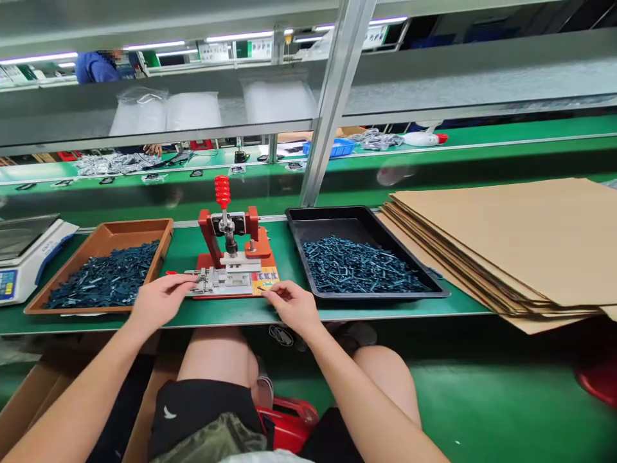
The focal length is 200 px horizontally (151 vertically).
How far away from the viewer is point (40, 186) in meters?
0.695

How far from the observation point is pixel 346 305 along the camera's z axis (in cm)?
49.4

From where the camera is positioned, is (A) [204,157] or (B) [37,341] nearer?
(B) [37,341]

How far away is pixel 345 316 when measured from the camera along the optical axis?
19.87 inches

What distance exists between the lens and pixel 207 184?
3.395 ft

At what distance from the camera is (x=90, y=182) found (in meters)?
0.799

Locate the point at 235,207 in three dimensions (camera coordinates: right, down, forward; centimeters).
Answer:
(-42.0, -19.1, 114.4)

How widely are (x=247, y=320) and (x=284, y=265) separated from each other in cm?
21.2

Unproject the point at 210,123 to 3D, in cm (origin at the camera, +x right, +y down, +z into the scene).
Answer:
(-22.6, -34.8, 43.8)

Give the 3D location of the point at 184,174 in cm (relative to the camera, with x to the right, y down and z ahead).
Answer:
(-65.7, -42.0, 95.3)

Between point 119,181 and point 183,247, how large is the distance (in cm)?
86.7

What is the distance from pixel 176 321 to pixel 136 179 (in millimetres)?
1108

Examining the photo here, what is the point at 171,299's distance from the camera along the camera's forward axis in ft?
0.912

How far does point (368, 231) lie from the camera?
72.5 cm

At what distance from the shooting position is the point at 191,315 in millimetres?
369

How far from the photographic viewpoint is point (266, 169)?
1190 mm

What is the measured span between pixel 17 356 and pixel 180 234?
0.761 metres

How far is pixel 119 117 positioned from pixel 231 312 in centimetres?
68.4

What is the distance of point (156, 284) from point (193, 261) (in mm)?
231
